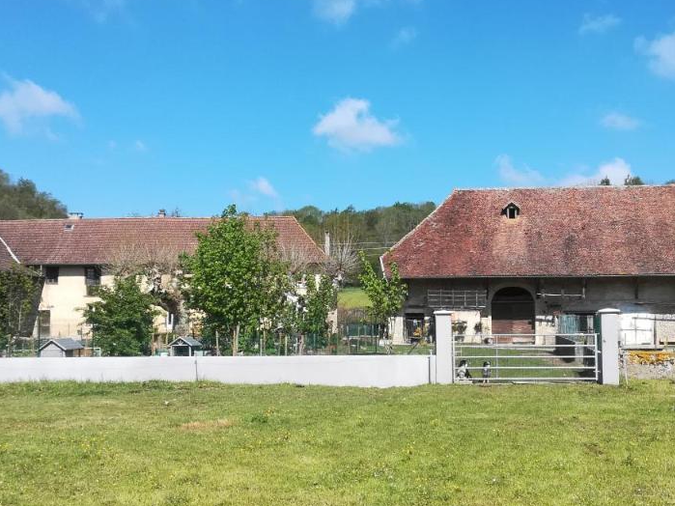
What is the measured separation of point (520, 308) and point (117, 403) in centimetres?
1764

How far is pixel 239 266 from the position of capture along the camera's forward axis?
1937 cm

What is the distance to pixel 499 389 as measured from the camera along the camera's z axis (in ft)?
45.3

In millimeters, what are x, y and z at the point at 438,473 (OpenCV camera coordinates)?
(1093, 2369, 7020)

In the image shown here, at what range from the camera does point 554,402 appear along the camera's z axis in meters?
11.9

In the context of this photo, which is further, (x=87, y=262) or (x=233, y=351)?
(x=87, y=262)

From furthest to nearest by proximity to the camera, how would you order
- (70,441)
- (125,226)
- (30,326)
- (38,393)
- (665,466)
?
(125,226) → (30,326) → (38,393) → (70,441) → (665,466)

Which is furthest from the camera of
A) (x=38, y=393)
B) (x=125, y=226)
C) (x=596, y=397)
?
(x=125, y=226)

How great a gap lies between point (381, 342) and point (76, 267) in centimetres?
1880

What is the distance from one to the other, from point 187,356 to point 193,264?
491 centimetres

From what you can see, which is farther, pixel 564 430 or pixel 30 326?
pixel 30 326

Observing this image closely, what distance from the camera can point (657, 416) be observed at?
1024 centimetres

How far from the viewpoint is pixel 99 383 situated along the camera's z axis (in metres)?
15.7

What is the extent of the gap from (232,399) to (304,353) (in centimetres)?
489

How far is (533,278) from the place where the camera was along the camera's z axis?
83.8ft

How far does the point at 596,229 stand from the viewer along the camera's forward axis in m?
27.0

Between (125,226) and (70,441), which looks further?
(125,226)

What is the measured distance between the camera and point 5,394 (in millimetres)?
14812

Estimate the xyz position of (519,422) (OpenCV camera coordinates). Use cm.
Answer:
(279, 260, 996)

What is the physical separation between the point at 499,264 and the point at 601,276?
389 cm

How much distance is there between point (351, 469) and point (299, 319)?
12721mm

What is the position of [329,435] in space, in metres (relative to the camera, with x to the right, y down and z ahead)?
(-0.09, 2.51, 9.14)

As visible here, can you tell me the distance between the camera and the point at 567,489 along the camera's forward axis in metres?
6.32
